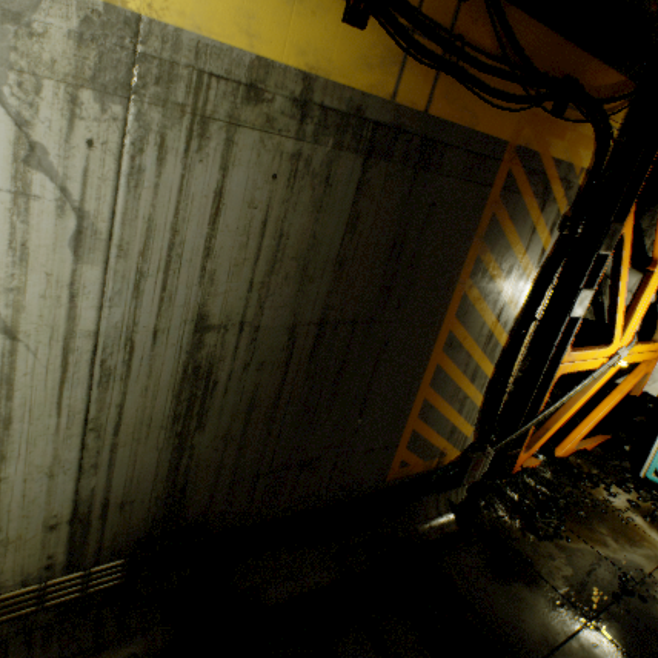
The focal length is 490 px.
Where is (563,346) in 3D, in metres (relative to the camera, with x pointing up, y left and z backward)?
(-0.25, -3.72, -8.31)

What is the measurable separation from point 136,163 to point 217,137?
23.8 inches

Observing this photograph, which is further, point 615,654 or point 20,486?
point 615,654

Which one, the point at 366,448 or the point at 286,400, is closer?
the point at 286,400

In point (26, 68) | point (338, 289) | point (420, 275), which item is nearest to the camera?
point (26, 68)

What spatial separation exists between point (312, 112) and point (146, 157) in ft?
4.40

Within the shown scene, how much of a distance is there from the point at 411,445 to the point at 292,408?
235 cm

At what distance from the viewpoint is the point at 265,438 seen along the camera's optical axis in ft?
16.4

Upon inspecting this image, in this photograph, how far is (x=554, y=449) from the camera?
1052 centimetres

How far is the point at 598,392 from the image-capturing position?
12.2 m

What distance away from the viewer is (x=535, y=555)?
7.84m

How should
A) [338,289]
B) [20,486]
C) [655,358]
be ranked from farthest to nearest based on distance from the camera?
[655,358]
[338,289]
[20,486]

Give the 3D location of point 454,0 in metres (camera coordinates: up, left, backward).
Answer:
(2.74, -1.03, -3.99)

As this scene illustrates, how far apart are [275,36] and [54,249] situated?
2.08 metres

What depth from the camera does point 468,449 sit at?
7.74 meters

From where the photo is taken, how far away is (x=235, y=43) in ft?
10.1

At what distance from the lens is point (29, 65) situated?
2480 mm

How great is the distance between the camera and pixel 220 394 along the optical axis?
4384 millimetres

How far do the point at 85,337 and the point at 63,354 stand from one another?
0.60 feet

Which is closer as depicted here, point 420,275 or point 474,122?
point 474,122

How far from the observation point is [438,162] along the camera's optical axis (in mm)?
4726

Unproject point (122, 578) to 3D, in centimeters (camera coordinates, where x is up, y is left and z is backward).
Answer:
(-232, 195, -466)

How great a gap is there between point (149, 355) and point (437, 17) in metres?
3.62
